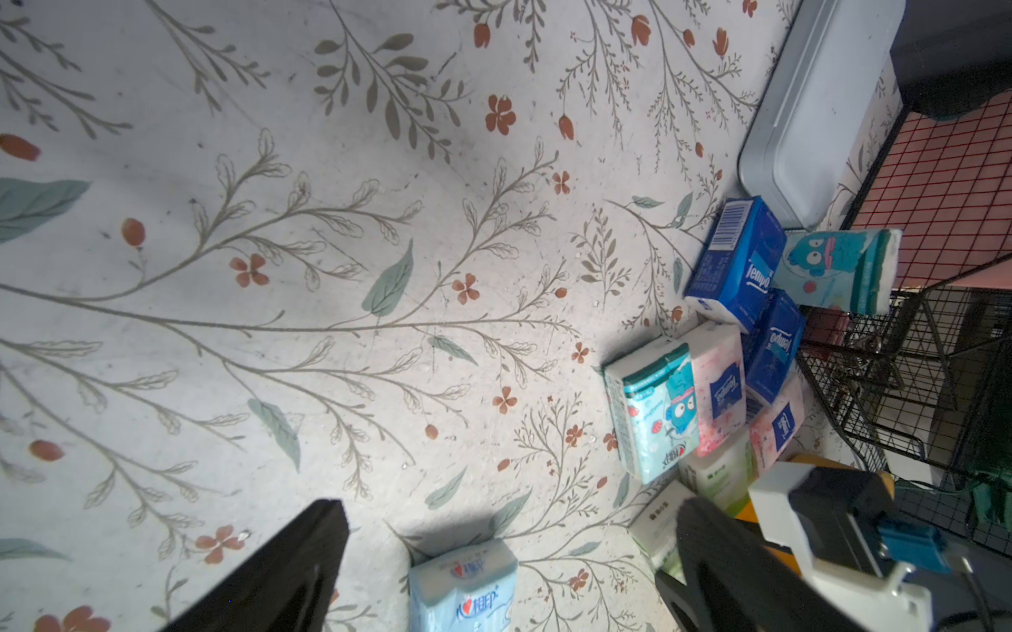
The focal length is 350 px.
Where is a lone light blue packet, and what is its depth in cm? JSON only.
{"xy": [462, 591], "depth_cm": 16.6}
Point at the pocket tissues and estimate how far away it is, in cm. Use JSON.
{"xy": [718, 383], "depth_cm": 23.7}
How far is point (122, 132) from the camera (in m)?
0.112
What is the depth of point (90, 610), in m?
0.125
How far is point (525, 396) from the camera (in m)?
0.201
